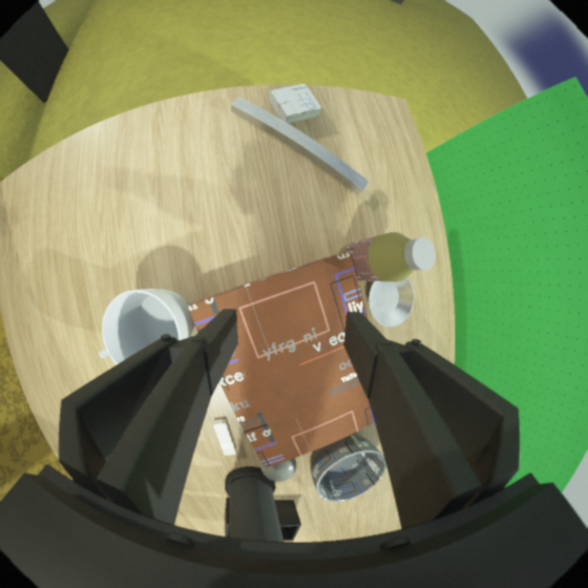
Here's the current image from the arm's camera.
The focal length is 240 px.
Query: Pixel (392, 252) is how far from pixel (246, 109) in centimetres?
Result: 29 centimeters
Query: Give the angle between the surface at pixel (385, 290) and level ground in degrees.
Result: 0 degrees
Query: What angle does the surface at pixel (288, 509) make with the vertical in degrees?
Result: 0 degrees
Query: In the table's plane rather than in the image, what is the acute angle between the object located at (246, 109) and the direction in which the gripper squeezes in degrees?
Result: 32 degrees
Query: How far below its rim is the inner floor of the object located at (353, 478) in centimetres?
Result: 6 centimeters
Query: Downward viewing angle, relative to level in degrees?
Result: 77 degrees
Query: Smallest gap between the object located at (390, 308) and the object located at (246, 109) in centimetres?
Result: 12 centimeters
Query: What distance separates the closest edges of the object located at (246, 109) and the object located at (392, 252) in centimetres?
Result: 8 centimeters
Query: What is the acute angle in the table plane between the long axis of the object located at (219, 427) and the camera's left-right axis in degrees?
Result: 82 degrees
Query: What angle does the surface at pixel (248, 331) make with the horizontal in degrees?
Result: 0 degrees
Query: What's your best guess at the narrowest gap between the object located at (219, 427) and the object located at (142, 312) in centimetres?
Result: 12 centimeters
